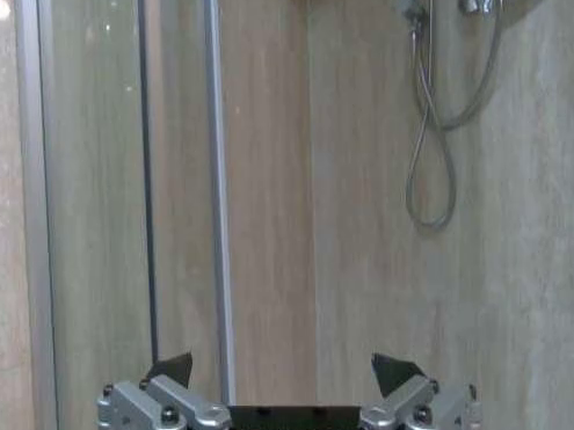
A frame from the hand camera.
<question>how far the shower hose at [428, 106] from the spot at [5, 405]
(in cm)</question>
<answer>109.6 cm</answer>
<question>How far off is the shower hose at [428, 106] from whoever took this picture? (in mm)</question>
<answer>1062 mm</answer>
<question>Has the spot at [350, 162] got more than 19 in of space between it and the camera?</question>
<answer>yep</answer>
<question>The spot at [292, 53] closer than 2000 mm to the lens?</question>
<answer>yep</answer>
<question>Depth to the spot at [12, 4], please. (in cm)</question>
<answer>66.5 cm</answer>
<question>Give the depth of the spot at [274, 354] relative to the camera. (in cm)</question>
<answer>115.2 cm</answer>
